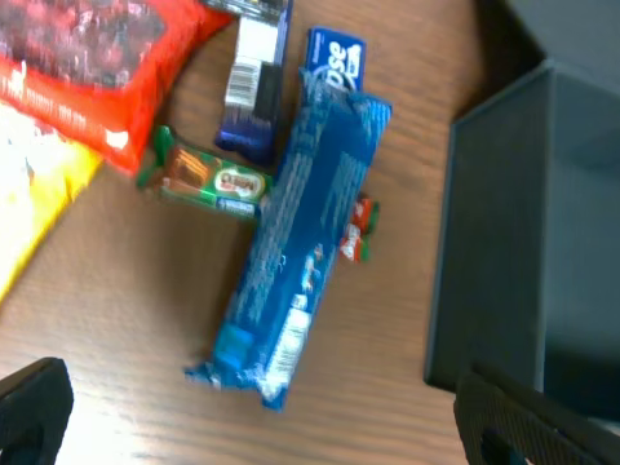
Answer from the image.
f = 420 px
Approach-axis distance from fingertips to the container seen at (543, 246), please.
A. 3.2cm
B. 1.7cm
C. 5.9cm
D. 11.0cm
D. 11.0cm
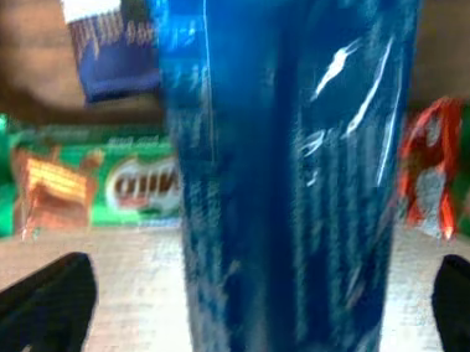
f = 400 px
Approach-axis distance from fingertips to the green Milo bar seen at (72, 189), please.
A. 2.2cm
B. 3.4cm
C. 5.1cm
A. 2.2cm
